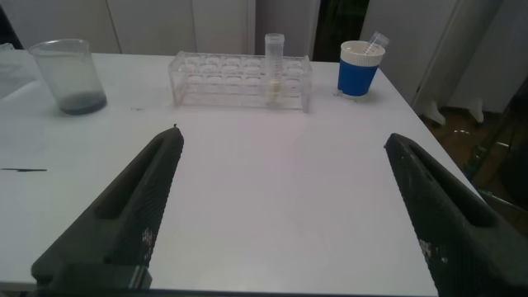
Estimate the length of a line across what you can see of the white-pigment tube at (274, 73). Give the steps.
True size ≈ 11.5 cm
Edges: (274, 33), (274, 103)
Size in pixels = 103 - 33 = 70 px
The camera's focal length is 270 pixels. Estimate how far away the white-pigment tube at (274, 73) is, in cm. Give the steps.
Depth = focal length · true size / size in pixels = 270 · 11.5 / 70 = 44.4 cm
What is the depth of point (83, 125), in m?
0.428
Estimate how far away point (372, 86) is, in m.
0.561
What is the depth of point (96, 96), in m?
0.451
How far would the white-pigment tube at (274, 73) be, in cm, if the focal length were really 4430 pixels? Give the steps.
Depth = focal length · true size / size in pixels = 4430 · 11.5 / 70 = 727.8 cm
